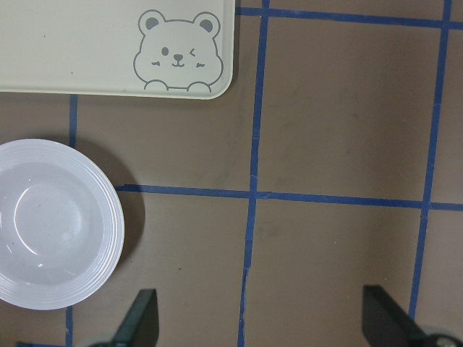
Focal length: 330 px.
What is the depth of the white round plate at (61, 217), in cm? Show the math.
True span: about 21.6 cm
Edges: (61, 144), (61, 307)
Span in pixels = 307 - 144 = 163 px
Distance = focal length * true span / span in pixels = 330 * 21.6 / 163 = 43.7 cm
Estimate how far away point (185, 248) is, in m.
0.461
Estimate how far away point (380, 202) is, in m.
0.456
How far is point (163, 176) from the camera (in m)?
0.451
